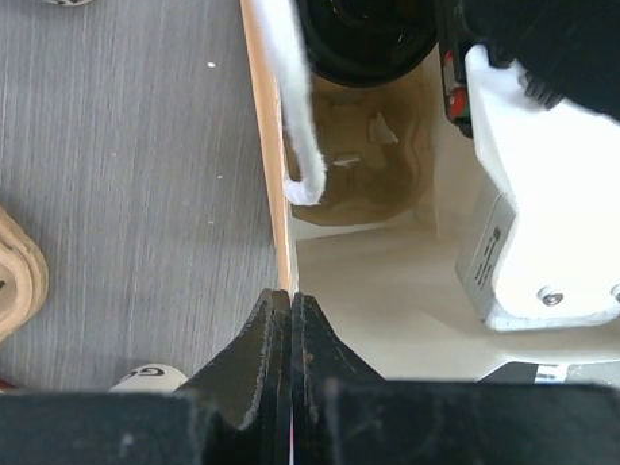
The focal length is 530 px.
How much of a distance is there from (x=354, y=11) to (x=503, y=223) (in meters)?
0.15

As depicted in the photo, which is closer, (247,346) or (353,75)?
(247,346)

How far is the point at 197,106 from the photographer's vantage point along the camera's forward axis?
0.39 meters

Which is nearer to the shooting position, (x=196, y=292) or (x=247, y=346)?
(x=247, y=346)

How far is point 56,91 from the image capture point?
0.38m

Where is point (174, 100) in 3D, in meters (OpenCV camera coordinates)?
(-0.098, -0.095, 0.383)

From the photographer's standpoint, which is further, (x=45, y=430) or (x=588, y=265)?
(x=588, y=265)

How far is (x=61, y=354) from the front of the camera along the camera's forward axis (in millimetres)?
403

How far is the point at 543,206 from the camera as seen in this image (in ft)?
0.43

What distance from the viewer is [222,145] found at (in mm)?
390

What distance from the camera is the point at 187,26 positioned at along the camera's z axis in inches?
14.80

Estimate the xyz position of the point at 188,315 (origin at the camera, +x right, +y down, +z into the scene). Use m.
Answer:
(-0.094, 0.064, 0.407)

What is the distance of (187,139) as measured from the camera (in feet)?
1.27

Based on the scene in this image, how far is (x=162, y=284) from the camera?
40.1 centimetres

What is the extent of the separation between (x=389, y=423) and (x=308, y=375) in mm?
55

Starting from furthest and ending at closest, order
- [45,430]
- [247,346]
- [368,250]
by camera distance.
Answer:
[368,250] → [247,346] → [45,430]

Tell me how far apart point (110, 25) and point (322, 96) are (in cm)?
15.9

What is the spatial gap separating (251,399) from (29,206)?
37.2cm

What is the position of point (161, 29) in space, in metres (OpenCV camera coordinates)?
(-0.106, -0.145, 0.375)

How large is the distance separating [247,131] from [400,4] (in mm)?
168

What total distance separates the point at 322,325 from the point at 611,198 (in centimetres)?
7.8

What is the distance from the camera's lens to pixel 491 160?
5.55 inches

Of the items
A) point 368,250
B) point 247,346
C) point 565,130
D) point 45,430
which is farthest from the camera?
point 368,250
